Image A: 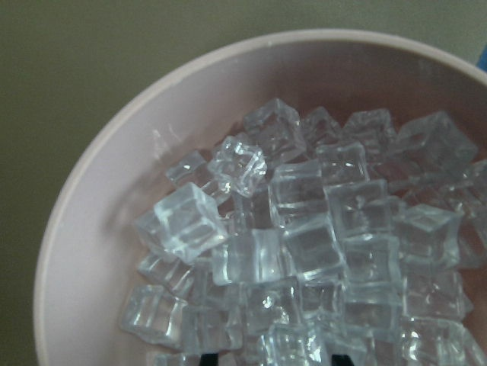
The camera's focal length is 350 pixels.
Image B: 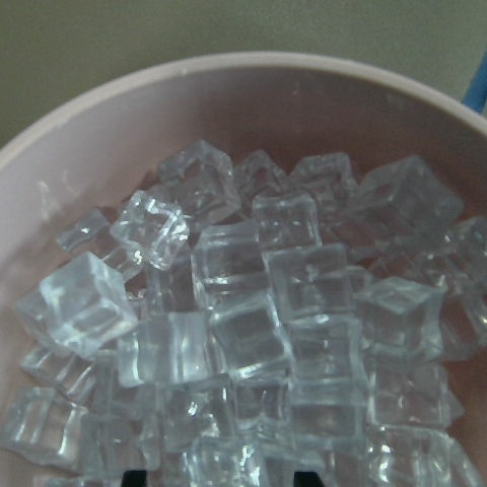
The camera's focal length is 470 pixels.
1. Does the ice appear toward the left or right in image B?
left
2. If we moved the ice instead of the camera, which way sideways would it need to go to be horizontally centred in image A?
right
